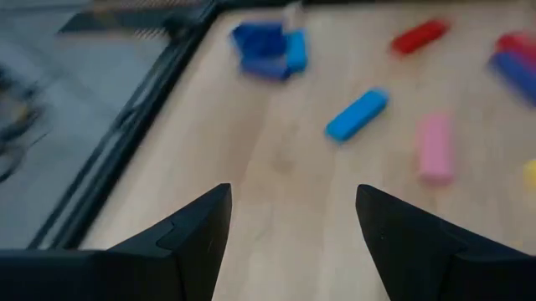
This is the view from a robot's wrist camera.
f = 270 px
> If the gripper visits the small blue brick seen at (363, 109) and then comes home, is the homeward part of the trip rightward as seen from the wrist camera?
no
> After spinning the image a full circle, would the small blue brick seen at (363, 109) lie left or right of centre?
right
> Gripper shoves the pink bar sideways, camera view: which way does it go, right or left?
right
> If a vertical line through the gripper splits the frame and I delete the piece holding the red block seen at (429, 32), is it the right or left piece that gets deleted?
right
> Suppose you stand behind the camera facing the same way. Which shoulder, left or right, is the red block seen at (429, 32) farther from?
left
